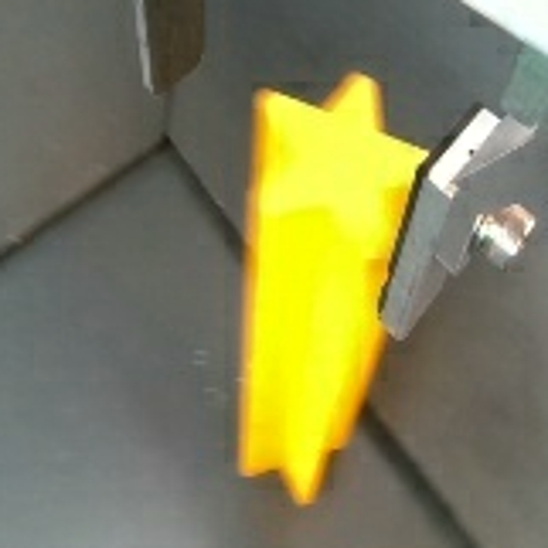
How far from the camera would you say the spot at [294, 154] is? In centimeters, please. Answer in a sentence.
From where the picture was taken, the spot at [294, 154] is about 15.1 centimeters away.
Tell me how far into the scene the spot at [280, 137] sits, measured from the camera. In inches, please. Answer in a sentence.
In this image, the depth of the spot at [280, 137] is roughly 6.1 inches.
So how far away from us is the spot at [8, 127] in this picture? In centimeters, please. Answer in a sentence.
From the viewpoint of this photo, the spot at [8, 127] is 29.5 centimeters away.
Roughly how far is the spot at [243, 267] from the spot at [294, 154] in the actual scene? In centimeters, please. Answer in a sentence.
The segment joining the spot at [243, 267] and the spot at [294, 154] has a length of 16.9 centimeters.
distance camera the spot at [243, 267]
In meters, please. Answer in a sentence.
The spot at [243, 267] appears at a camera distance of 0.317 meters.
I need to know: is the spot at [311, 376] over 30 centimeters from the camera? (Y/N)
N
